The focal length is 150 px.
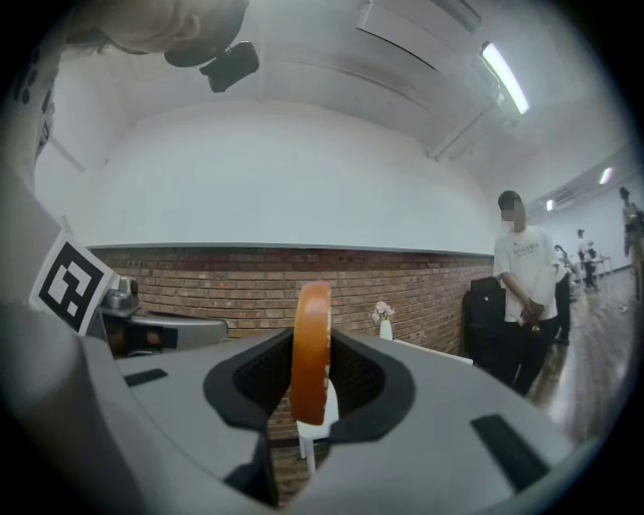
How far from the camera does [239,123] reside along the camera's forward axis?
0.970 metres

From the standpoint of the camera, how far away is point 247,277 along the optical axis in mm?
859

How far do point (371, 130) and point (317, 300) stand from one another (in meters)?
2.021

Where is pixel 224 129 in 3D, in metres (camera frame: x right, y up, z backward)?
(-0.781, 1.054, -0.921)

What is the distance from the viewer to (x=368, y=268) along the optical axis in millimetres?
1063

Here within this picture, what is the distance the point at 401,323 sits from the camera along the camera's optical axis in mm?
1018

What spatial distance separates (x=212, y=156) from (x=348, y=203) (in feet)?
3.416

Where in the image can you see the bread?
(311,347)

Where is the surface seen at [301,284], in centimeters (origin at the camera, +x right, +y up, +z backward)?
(-10.9, -17.6, -92.7)

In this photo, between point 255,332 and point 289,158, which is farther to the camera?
point 289,158

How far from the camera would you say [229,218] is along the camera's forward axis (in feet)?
2.573

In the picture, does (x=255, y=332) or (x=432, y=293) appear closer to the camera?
(x=255, y=332)

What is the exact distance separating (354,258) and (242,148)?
3.813ft

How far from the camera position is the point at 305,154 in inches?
40.59

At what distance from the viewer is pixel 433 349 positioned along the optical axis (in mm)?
1029

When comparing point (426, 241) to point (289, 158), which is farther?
point (426, 241)

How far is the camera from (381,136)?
1388 mm

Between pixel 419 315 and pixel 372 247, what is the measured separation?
28.33 inches
